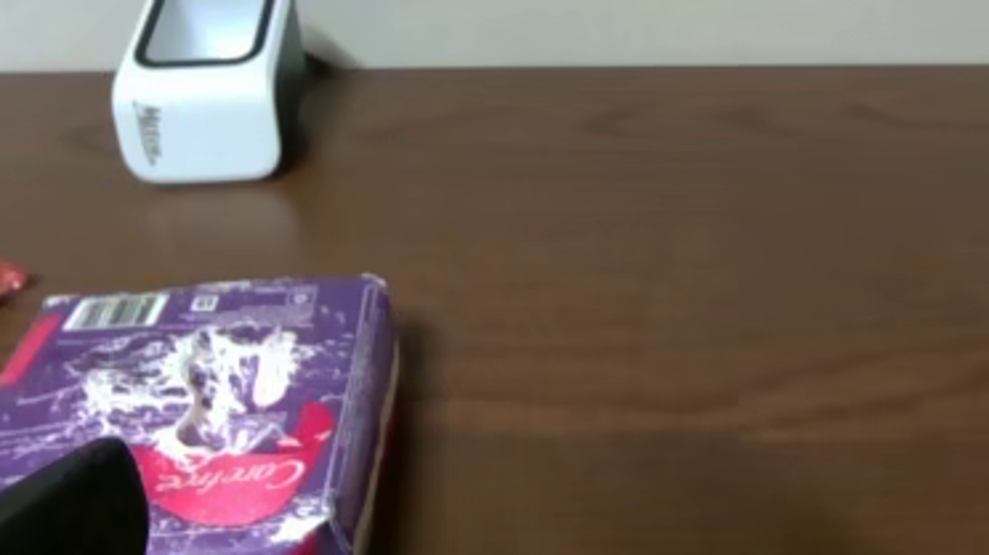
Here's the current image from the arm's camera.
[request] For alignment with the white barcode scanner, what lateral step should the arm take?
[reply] left 19.0cm
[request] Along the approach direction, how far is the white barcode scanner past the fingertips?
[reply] 37.5cm
